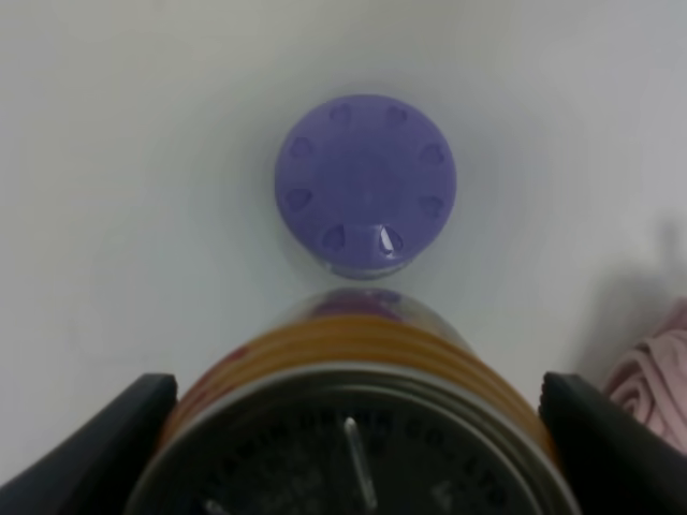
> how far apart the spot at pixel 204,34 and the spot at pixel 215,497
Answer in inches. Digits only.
12.1
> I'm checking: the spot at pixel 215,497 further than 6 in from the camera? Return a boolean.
False
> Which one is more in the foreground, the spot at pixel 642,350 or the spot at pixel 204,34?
spot at pixel 642,350
